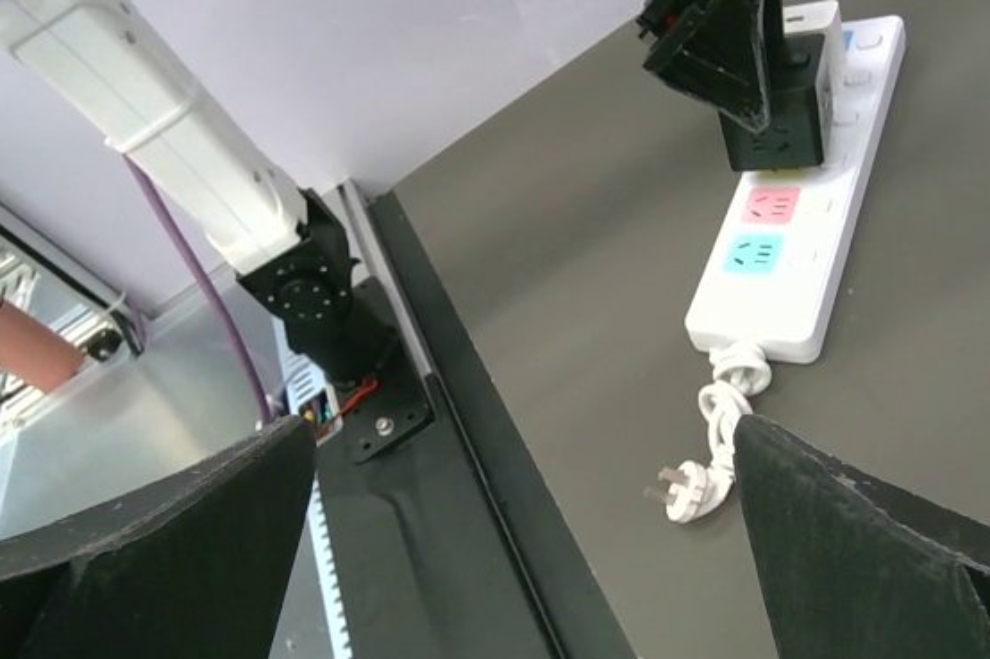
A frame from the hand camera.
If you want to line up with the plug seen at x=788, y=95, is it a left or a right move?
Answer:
right
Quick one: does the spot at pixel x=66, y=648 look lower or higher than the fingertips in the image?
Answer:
lower
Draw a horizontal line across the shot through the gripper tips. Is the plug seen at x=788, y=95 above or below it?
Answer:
above
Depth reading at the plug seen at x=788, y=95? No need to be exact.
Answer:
approximately 41 cm
